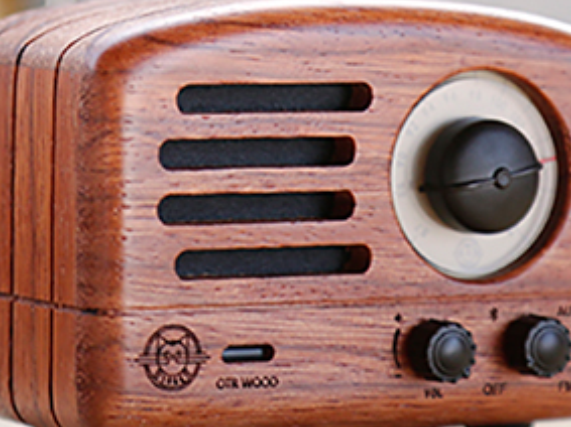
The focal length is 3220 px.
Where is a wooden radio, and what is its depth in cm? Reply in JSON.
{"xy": [281, 222], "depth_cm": 60.5}
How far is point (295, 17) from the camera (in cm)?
60.3
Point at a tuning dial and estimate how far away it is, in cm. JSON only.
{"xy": [483, 176], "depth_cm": 61.3}
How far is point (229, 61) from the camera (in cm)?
59.7
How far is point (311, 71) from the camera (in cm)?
60.4
